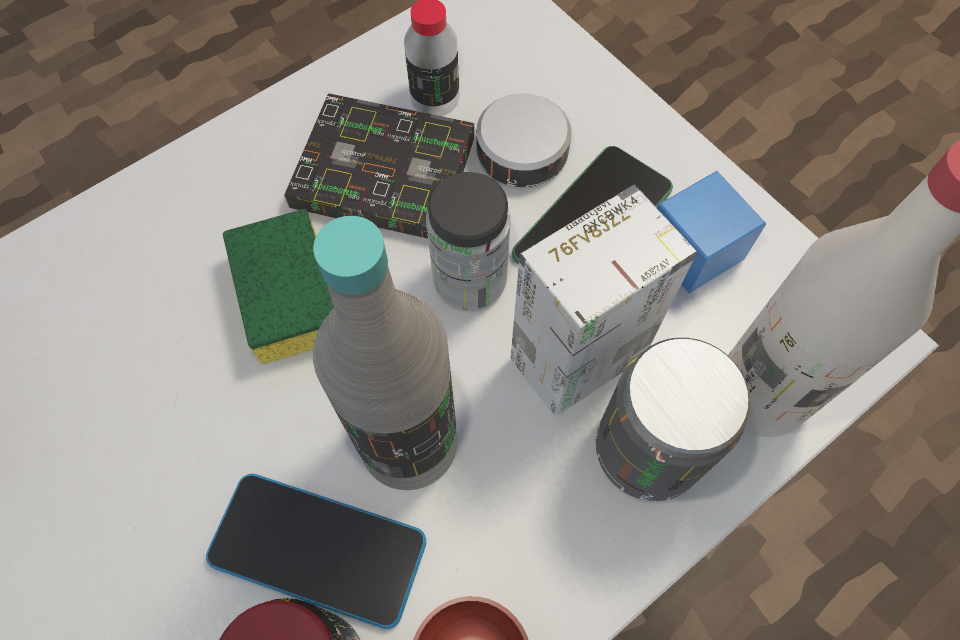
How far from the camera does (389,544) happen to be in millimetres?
564

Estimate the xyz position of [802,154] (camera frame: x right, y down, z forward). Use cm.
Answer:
(61.8, -31.7, 148.7)

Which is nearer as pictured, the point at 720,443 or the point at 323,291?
the point at 720,443

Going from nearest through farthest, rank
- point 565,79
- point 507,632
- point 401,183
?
1. point 507,632
2. point 401,183
3. point 565,79

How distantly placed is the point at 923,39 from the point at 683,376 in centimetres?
150.3

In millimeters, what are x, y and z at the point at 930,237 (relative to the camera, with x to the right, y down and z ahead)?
(220, -40, 378)

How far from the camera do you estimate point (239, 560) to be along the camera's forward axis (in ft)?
1.835

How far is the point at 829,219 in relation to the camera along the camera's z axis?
4.676 feet

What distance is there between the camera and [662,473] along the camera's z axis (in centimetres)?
50.7

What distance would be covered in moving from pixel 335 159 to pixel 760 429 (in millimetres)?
423

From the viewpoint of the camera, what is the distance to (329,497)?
0.587m

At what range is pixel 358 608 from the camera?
0.546 m

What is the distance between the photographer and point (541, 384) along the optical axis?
0.595 m

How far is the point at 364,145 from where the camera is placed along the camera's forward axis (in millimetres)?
697

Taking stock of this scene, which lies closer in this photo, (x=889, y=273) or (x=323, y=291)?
(x=889, y=273)

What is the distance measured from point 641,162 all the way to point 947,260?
972 mm

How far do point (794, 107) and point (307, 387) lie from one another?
1.278 metres

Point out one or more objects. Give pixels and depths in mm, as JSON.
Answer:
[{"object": "sponge", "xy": [278, 284], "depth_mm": 619}, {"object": "bottle", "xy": [383, 361], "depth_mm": 395}]
